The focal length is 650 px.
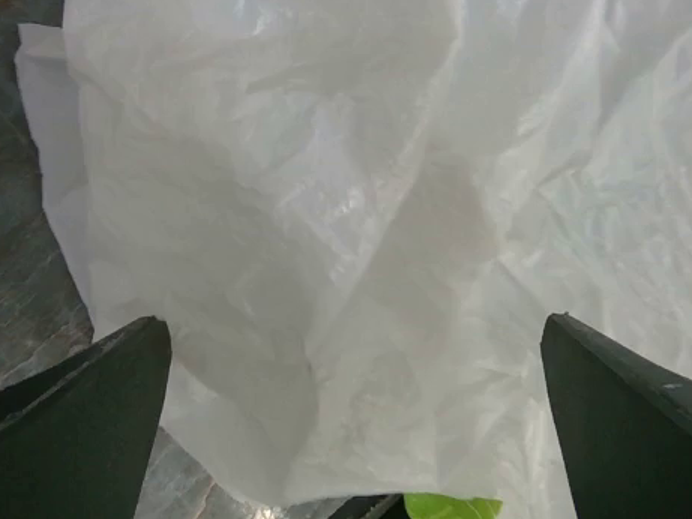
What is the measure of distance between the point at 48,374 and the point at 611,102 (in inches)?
5.36

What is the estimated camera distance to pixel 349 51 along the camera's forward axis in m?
0.13

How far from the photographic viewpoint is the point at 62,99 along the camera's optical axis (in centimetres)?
16.4

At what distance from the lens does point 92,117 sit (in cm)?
13.4

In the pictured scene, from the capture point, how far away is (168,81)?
0.419 ft

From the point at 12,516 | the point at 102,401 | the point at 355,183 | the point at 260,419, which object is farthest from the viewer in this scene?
the point at 260,419

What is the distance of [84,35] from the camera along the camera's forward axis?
0.13m

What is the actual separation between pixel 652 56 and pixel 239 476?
146 mm

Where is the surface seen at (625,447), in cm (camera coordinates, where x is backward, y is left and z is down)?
(-10.3, -4.5, 3.0)

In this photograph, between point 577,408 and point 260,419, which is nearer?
point 577,408

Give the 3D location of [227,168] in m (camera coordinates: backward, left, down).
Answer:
(-0.131, 0.024, -0.018)

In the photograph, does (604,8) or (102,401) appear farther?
(604,8)

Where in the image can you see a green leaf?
(452, 516)

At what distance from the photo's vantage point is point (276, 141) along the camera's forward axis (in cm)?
13.1

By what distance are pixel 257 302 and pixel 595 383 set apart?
7.1 cm

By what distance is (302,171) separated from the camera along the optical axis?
132 millimetres

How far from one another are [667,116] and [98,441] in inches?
5.49

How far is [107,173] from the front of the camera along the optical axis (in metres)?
0.14
